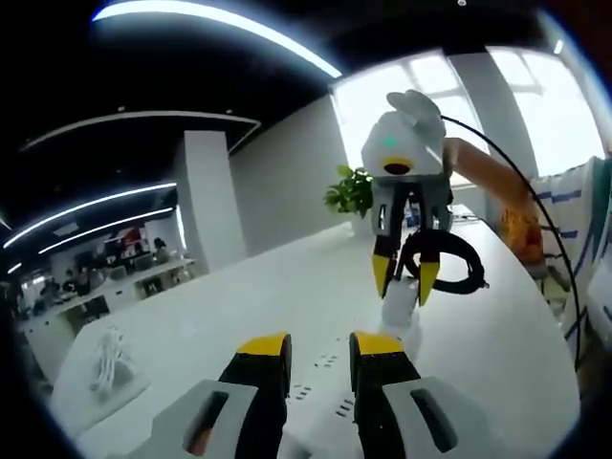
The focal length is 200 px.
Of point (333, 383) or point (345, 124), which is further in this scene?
point (345, 124)

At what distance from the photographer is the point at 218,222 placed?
2475mm

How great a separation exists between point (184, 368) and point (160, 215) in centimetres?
552.2

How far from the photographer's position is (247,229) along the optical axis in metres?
3.63

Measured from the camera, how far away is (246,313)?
0.37 meters

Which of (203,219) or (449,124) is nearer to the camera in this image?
(449,124)

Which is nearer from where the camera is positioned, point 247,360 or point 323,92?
point 247,360

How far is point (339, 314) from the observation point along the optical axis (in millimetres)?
299

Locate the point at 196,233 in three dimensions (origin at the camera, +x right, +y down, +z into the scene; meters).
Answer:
(-1.520, -0.082, 2.278)

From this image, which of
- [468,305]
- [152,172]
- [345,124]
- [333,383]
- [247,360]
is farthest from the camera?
[152,172]

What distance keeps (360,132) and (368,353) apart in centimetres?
247.5

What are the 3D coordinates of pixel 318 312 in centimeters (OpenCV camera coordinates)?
(0.6, 11.9, 32.0)

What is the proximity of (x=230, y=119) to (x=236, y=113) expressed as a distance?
12.0 cm

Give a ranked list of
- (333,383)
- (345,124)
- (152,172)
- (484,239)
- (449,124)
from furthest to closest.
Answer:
1. (152,172)
2. (345,124)
3. (449,124)
4. (484,239)
5. (333,383)

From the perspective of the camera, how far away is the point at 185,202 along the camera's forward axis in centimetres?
231.3

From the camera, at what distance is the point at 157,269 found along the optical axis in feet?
6.64

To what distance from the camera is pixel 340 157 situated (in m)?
2.34

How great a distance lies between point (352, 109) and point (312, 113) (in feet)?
1.98

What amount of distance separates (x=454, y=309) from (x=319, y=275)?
0.34m

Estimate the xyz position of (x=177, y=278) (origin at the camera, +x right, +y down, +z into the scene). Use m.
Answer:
(-2.004, 0.560, 2.413)

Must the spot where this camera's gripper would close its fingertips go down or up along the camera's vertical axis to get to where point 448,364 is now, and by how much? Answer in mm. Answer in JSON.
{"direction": "down", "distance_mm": 77}

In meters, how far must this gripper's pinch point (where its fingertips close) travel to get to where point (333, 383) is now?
0.10

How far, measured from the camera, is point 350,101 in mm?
2064

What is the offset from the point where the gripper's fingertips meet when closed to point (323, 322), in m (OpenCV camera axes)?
(0.015, 0.072, 0.160)

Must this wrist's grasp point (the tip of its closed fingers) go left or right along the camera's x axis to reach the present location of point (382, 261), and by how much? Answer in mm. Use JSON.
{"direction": "right", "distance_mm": 81}

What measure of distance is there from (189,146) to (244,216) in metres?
1.72

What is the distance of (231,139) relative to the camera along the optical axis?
305.0cm
